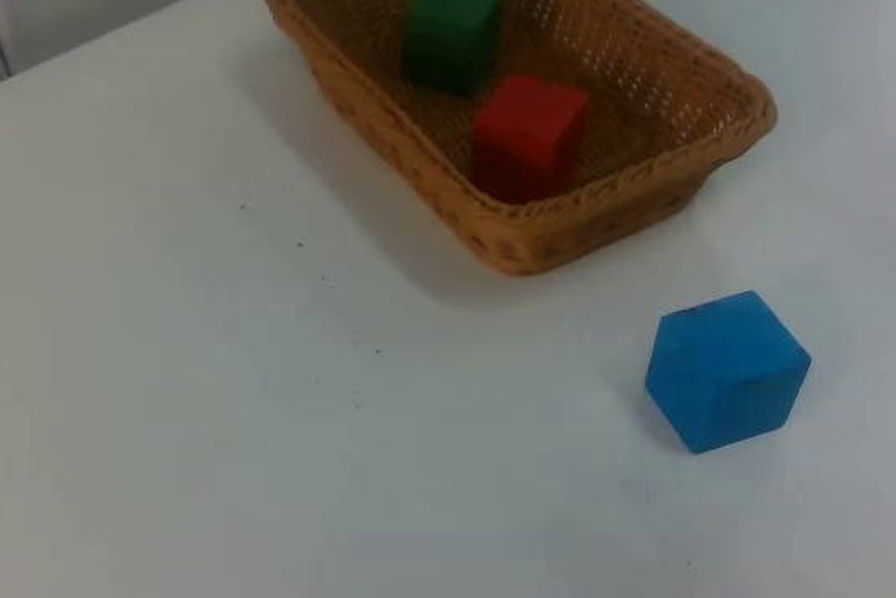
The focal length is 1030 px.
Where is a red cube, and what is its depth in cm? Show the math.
Location: (529, 135)
Opposite edges: (473, 131), (580, 150)
Size in pixels = √((580 − 473)² + (150 − 131)²) = 109 px
Real size ≈ 6.4 cm
Depth = focal length × real size ÷ size in pixels = 1030 × 6.4 ÷ 109 = 60.5 cm
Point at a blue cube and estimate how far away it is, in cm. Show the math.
Location: (726, 371)
Opposite edges: (648, 395), (802, 346)
Size in pixels = √((802 − 648)² + (395 − 346)²) = 162 px
Real size ≈ 7.6 cm
Depth = focal length × real size ÷ size in pixels = 1030 × 7.6 ÷ 162 = 48.3 cm
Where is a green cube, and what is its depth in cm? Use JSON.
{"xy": [450, 36], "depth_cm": 63.2}
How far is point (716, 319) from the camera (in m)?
0.484
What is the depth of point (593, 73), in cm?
66.5
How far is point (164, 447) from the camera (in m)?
0.502
